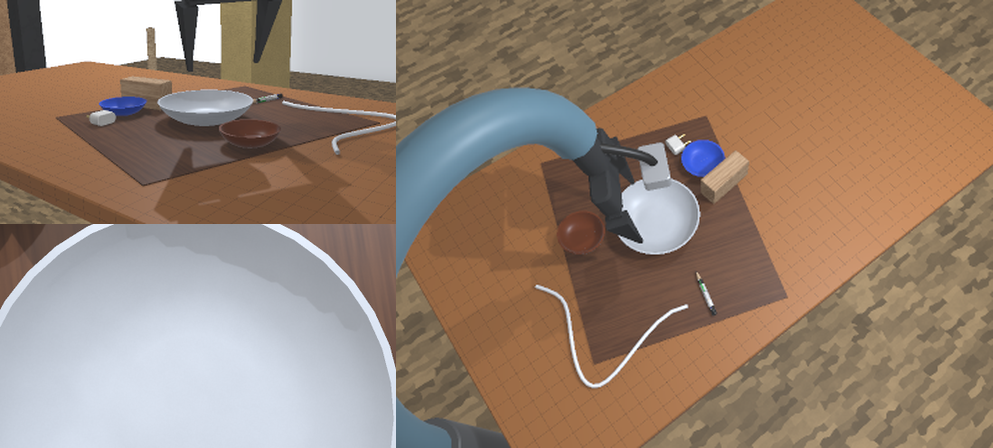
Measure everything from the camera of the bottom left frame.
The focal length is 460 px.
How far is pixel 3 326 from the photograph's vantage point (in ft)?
0.571

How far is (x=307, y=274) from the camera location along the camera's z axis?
0.176 metres

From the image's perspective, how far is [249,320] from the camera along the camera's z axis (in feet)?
0.639

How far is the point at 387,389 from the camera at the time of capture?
0.531 feet
